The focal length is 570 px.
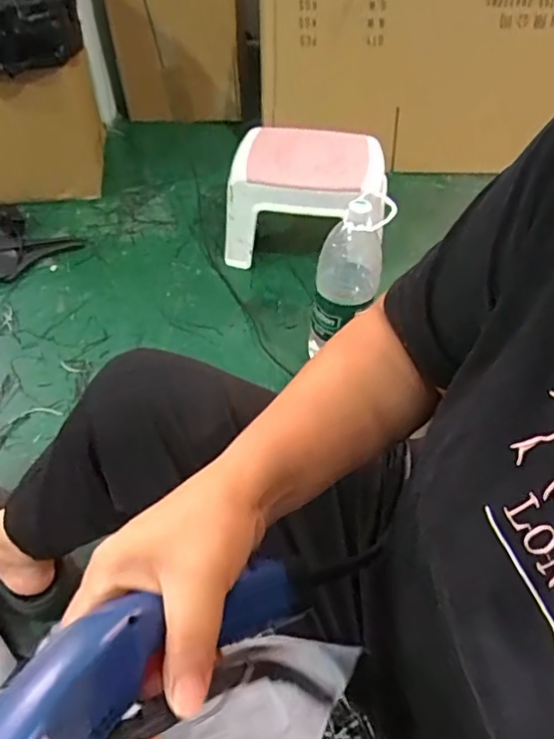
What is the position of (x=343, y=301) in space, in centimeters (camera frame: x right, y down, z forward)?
(11.0, -11.3, 94.7)

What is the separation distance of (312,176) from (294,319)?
0.925 ft

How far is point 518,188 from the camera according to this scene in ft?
0.918

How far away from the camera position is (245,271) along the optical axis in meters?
1.190

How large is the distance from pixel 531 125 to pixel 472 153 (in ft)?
0.471

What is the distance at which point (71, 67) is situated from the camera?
116.8 centimetres

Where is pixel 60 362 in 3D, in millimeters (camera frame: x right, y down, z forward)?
(-391, -13, 1032)

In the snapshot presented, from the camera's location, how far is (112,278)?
46.40 inches

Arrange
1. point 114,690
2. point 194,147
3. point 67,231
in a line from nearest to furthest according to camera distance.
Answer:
point 114,690
point 67,231
point 194,147

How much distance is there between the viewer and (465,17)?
4.089ft

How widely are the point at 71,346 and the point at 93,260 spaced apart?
9.91 inches

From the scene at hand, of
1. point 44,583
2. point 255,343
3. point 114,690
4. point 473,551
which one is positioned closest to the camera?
point 114,690

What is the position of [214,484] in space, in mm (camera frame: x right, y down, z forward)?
(-32, 60, 298)

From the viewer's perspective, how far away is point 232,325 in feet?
3.615

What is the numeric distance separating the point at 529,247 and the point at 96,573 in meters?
0.256

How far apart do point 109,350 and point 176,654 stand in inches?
33.87

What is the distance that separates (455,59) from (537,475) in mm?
1304

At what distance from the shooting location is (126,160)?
141.6 cm

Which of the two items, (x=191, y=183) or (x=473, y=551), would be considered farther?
(x=191, y=183)

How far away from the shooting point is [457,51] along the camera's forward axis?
1275 millimetres

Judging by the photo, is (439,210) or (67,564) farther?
(439,210)

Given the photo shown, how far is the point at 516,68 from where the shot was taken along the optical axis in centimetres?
127.5

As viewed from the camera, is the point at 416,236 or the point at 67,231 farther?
the point at 416,236
